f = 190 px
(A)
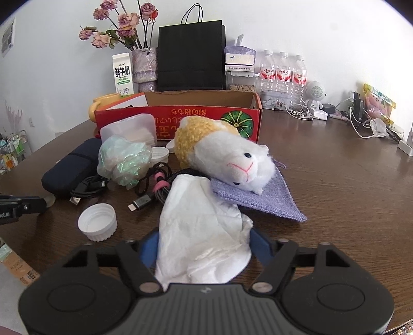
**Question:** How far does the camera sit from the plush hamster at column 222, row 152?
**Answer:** 171 mm

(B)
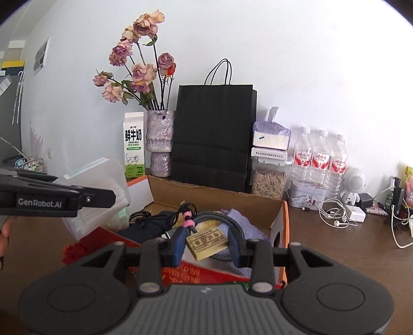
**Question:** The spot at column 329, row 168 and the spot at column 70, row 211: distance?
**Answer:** 627 mm

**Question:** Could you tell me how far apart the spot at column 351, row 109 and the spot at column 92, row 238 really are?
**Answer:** 755 mm

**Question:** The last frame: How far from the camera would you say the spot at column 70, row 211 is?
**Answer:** 106 mm

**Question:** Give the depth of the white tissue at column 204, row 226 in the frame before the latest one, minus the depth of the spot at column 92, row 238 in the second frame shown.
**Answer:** -113 mm

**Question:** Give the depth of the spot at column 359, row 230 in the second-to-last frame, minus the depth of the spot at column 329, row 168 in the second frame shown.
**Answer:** -349 mm

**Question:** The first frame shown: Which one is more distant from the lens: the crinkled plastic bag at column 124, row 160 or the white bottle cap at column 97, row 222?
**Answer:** the crinkled plastic bag

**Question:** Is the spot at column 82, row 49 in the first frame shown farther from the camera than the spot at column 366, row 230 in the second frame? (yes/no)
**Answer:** yes

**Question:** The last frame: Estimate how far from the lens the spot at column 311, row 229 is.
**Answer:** 382 mm

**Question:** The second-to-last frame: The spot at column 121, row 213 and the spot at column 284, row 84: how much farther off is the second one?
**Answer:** 415 mm

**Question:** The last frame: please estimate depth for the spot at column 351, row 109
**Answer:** 457 mm

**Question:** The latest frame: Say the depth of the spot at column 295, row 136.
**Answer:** 561 mm

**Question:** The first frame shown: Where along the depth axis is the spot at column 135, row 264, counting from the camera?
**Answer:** 69 mm

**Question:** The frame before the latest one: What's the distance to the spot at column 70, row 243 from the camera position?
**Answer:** 151 mm

